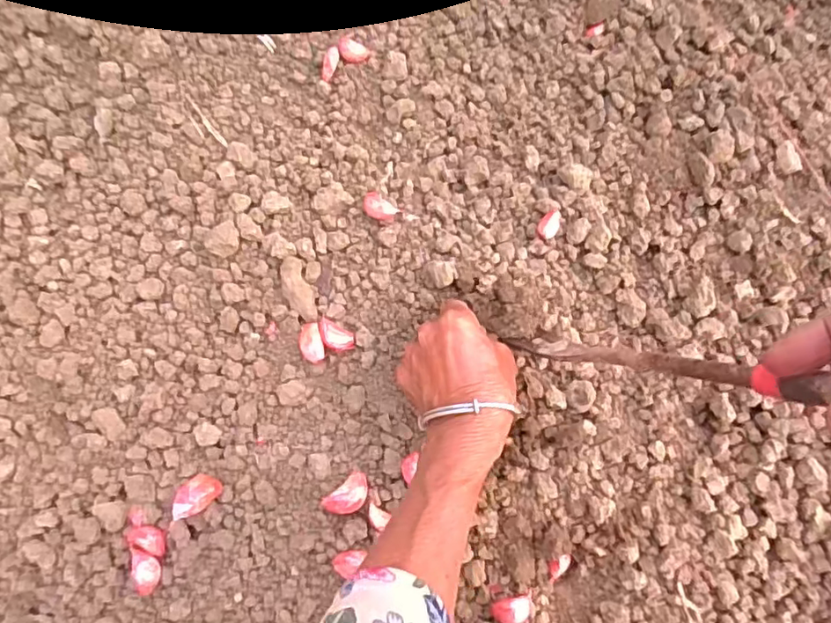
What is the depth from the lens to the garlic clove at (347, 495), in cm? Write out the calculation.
Edge pixels: (325, 510), (365, 474)
Physical span across the line of sight ~ 4.1 cm
Span in pixels = sqrt((365 - 325)**2 + (510 - 474)**2) = 54 px
Focal length ~ 580 px
Distance from the camera = focal length * physical span / span in pixels = 580 * 4.1 / 54 = 44.0 cm
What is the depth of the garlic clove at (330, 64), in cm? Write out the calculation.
Edge pixels: (336, 46), (322, 81)
Physical span across the line of sight ~ 3.3 cm
Span in pixels = sqrt((336 - 322)**2 + (81 - 46)**2) = 38 px
Distance from the camera = focal length * physical span / span in pixels = 580 * 3.3 / 38 = 50.4 cm
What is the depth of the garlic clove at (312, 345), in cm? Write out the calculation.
Edge pixels: (305, 323), (316, 363)
Physical span across the line of sight ~ 3.4 cm
Span in pixels = sqrt((316 - 305)**2 + (363 - 323)**2) = 41 px
Distance from the camera = focal length * physical span / span in pixels = 580 * 3.4 / 41 = 48.1 cm
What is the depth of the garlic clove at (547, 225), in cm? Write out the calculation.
Edge pixels: (560, 212), (539, 237)
Physical span across the line of sight ~ 2.7 cm
Span in pixels = sqrt((560 - 539)**2 + (237 - 212)**2) = 33 px
Distance from the camera = focal length * physical span / span in pixels = 580 * 2.7 / 33 = 47.5 cm
